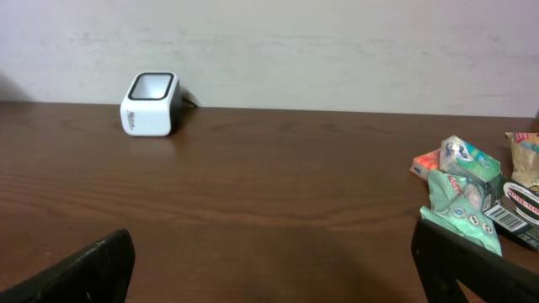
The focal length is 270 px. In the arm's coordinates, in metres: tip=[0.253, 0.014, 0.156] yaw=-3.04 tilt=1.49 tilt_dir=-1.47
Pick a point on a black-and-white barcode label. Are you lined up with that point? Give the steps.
Black-and-white barcode label: pixel (498, 214)
Going straight down, the gripper lands: below the image
Gap right in the image: about 0.241 m
Gap up in the image: about 0.147 m
Image right, in the arm's axes = (cos(yaw), sin(yaw)) = (cos(-3.04), sin(-3.04)) = (-0.995, -0.101)
Image up, in the arm's axes = (-sin(yaw), cos(yaw)) = (0.101, -0.995)
Move = gap right * image right + gap up * image up = 0.241 * (-0.995, -0.101) + 0.147 * (0.101, -0.995) = (-0.225, -0.171) m
New position = tip + move = (0.253, 0.014) + (-0.225, -0.171) = (0.028, -0.157) m
Distance to move = sqrt((-0.225)^2 + (-0.171)^2) = 0.283 m
Lined up (within 0.02 m)? 0.283 >= 0.02, so no
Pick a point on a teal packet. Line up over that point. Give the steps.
Teal packet: pixel (457, 194)
Going straight down, the gripper lands: below the image
Gap right in the image: about 0.222 m
Gap up in the image: about 0.185 m
Image right, in the arm's axes = (cos(yaw), sin(yaw)) = (cos(-3.04), sin(-3.04)) = (-0.995, -0.101)
Image up, in the arm's axes = (-sin(yaw), cos(yaw)) = (0.101, -0.995)
Move = gap right * image right + gap up * image up = 0.222 * (-0.995, -0.101) + 0.185 * (0.101, -0.995) = (-0.202, -0.206) m
New position = tip + move = (0.253, 0.014) + (-0.202, -0.206) = (0.051, -0.192) m
Distance to move = sqrt((-0.202)^2 + (-0.206)^2) = 0.289 m
Lined up before moving (within 0.02 m)? 0.289 >= 0.02, so no
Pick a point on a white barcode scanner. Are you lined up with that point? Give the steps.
White barcode scanner: pixel (150, 106)
Going straight down, the gripper lands: below the image
Gap right in the image: about -0.201 m
Gap up in the image: about 0.378 m
Image right, in the arm's axes = (cos(yaw), sin(yaw)) = (cos(-3.04), sin(-3.04)) = (-0.995, -0.101)
Image up, in the arm's axes = (-sin(yaw), cos(yaw)) = (0.101, -0.995)
Move = gap right * image right + gap up * image up = -0.201 * (-0.995, -0.101) + 0.378 * (0.101, -0.995) = (0.238, -0.356) m
New position = tip + move = (0.253, 0.014) + (0.238, -0.356) = (0.491, -0.342) m
Distance to move = sqrt(0.238^2 + (-0.356)^2) = 0.428 m
Lined up (within 0.02 m)? 0.428 >= 0.02, so no
